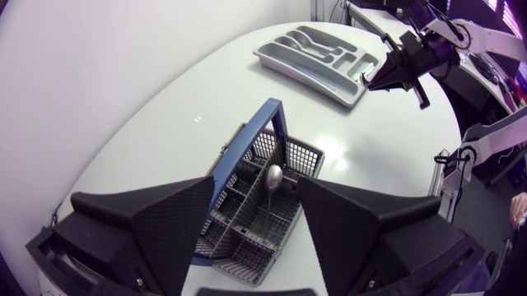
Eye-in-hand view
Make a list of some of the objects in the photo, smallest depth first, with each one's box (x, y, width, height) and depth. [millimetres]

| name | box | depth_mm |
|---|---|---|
| gray dishwasher cutlery basket | [193, 99, 131, 188] | 254 |
| metal spoon | [263, 164, 20, 74] | 261 |
| gray cutlery tray | [253, 25, 128, 83] | 503 |

